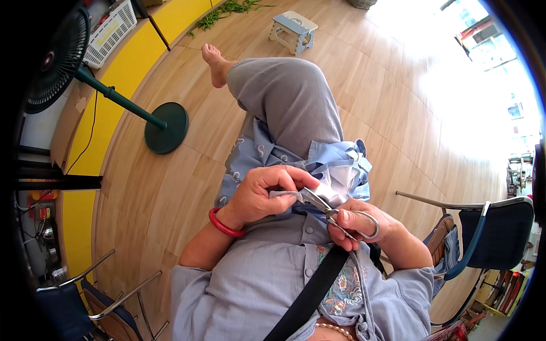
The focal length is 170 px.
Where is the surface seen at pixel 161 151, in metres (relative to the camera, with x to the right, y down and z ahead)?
(-0.663, -0.168, 0.787)

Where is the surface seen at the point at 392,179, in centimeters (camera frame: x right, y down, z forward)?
(71.0, -1.3, 94.7)

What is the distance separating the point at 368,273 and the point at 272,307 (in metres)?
0.15

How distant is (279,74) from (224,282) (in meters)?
0.34

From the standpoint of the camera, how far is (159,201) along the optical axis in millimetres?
793

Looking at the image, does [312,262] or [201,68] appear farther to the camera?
[201,68]

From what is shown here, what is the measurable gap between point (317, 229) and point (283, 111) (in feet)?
0.69

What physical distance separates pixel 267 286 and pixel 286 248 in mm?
64

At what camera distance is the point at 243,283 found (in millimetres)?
197

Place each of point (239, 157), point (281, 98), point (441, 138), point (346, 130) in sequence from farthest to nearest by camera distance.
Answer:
1. point (441, 138)
2. point (346, 130)
3. point (239, 157)
4. point (281, 98)

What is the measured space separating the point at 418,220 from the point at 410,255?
43.03 inches

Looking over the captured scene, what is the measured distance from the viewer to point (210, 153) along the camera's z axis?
0.84 m

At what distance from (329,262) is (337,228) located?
52 millimetres

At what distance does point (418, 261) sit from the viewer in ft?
0.77

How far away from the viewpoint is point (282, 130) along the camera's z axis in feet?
1.03

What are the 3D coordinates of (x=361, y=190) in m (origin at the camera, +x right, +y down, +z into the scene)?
(0.172, 0.018, 0.344)

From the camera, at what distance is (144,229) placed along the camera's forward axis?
77.9 centimetres

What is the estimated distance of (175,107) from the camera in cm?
76.8

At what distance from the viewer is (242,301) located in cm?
17.1

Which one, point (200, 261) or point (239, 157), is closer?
point (200, 261)

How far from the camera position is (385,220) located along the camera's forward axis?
213 millimetres

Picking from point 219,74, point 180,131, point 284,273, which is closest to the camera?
point 284,273

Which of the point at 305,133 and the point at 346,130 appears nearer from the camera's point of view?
the point at 305,133
